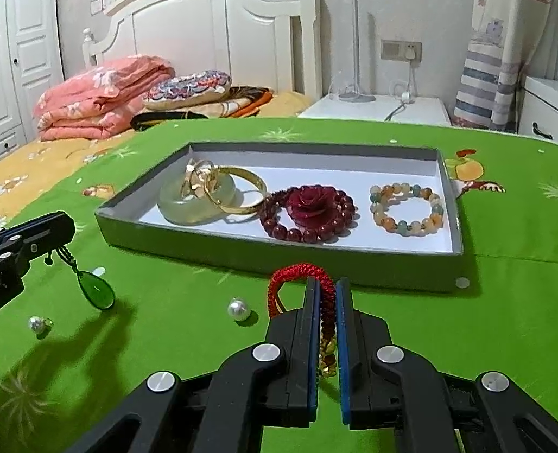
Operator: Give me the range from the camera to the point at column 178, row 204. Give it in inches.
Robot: It's about 11.4 in away.
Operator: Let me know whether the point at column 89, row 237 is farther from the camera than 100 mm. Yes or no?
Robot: yes
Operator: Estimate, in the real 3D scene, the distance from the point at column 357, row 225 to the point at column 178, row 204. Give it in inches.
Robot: ~6.1 in
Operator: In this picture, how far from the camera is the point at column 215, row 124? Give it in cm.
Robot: Its depth is about 56.9 cm.
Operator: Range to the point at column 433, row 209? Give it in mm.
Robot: Roughly 254 mm from the viewpoint.
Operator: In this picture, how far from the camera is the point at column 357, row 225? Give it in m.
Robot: Maybe 0.261 m.
